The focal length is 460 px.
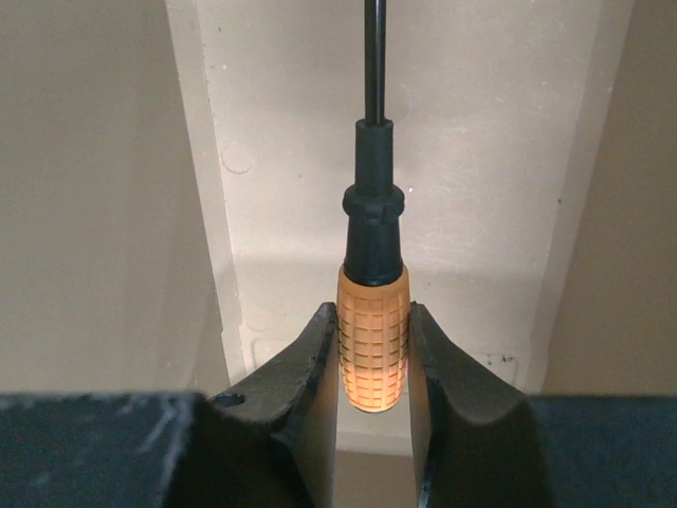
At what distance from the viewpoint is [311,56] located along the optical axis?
8.11 inches

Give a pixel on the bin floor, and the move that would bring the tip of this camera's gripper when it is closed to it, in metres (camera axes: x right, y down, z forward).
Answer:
(481,159), offset (0.057, -0.065, 0.066)

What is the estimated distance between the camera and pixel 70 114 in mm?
148

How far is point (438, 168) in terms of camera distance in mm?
221

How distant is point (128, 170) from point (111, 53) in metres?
0.04

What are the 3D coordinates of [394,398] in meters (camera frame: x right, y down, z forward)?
(0.018, 0.047, 0.148)

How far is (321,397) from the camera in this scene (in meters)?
0.09

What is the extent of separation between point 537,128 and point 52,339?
20.6 centimetres

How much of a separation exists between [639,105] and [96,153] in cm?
19.9

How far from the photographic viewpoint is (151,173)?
0.19m

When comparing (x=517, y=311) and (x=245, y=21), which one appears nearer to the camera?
(x=245, y=21)

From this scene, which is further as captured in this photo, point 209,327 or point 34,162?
point 209,327

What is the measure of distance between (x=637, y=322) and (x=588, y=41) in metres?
0.12

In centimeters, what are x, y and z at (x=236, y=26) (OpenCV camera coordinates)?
(-4.4, -10.0, 20.5)

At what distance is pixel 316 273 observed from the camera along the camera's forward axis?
0.858ft

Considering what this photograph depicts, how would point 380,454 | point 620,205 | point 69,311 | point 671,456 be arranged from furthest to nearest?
1. point 380,454
2. point 620,205
3. point 69,311
4. point 671,456

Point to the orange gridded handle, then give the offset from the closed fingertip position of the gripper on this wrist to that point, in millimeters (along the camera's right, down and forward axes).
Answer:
[372, 355], offset (-2, 11, -13)

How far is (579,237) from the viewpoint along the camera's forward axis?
0.22 meters

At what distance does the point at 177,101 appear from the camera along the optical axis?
0.21 m
